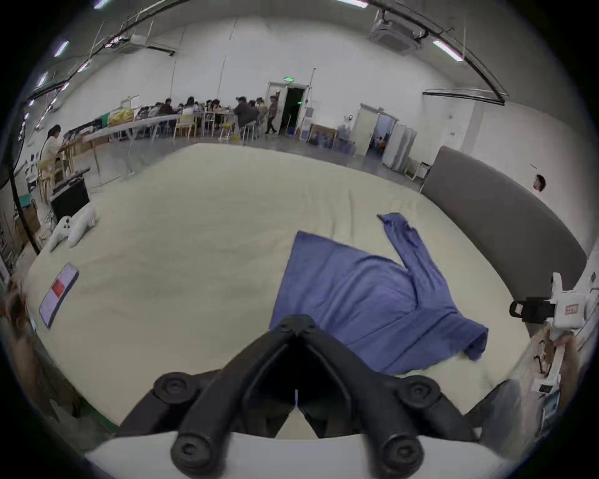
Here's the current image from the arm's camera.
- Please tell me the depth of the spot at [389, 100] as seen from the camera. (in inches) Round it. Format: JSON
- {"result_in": 197}
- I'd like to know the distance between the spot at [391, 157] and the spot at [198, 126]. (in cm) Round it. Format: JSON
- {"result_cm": 688}
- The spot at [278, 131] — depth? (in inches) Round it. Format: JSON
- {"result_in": 242}
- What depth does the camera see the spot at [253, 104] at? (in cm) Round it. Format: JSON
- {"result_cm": 400}
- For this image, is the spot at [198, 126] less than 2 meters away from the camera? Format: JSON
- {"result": false}
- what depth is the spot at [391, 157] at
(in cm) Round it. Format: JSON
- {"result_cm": 581}
